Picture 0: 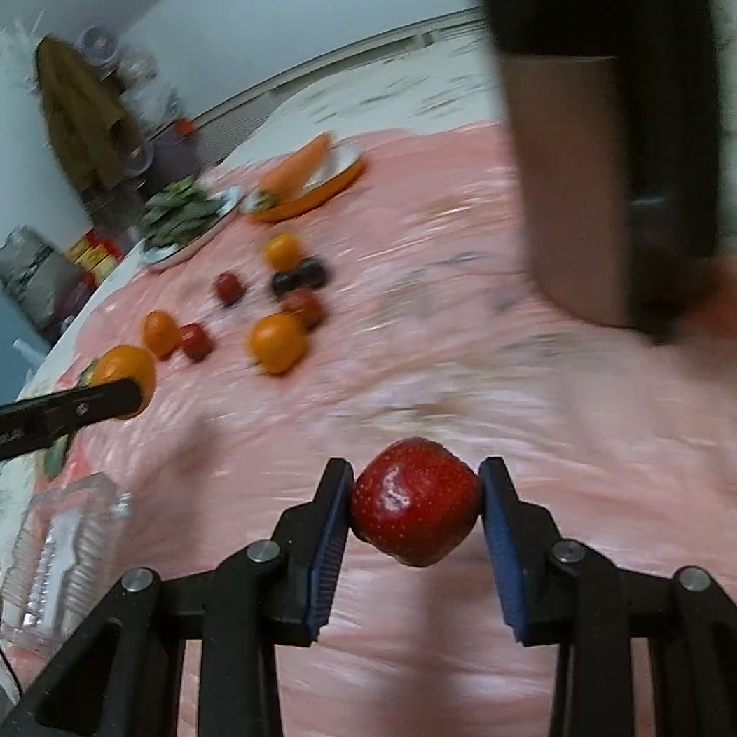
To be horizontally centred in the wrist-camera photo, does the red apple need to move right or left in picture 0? Right.
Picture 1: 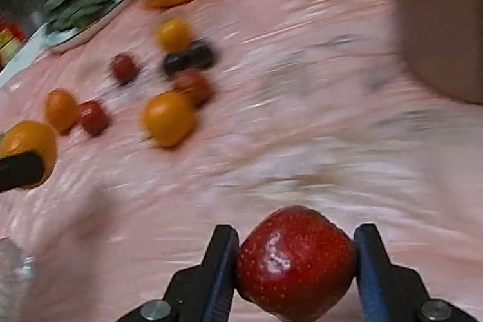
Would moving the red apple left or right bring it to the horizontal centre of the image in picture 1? Right.
